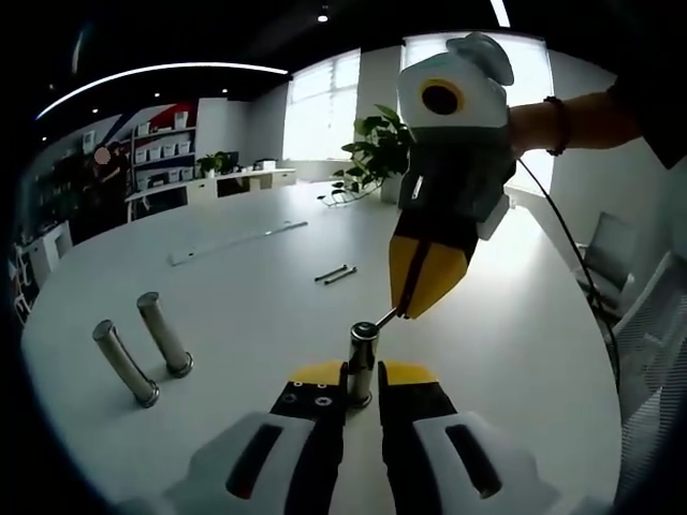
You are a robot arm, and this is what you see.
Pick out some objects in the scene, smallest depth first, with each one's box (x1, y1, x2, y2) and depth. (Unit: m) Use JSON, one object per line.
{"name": "green potted plant", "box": [332, 104, 412, 203], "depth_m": 0.686}
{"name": "white cabinet", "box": [186, 178, 218, 205], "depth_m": 2.199}
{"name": "green potted plant", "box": [196, 151, 229, 178], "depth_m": 2.553}

